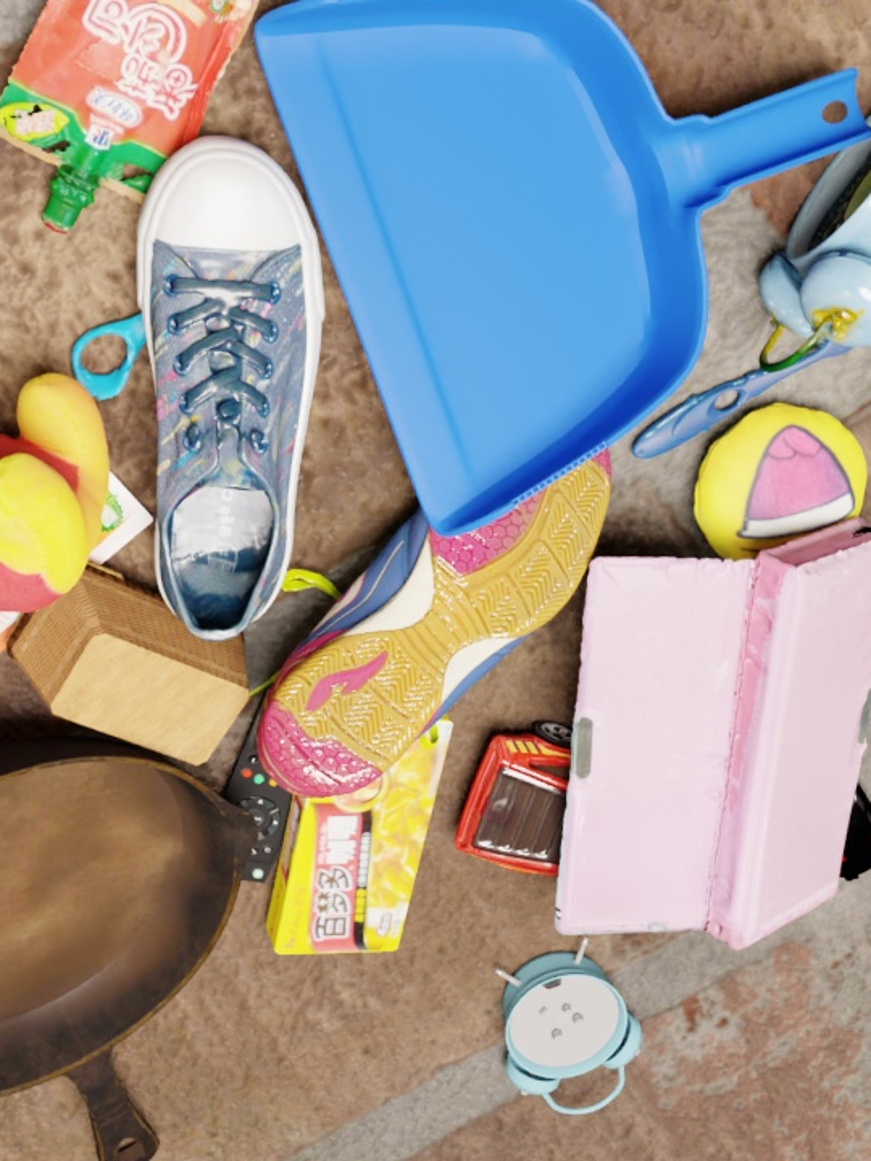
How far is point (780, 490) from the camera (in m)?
0.76
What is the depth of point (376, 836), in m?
0.81
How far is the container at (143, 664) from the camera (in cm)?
73.6
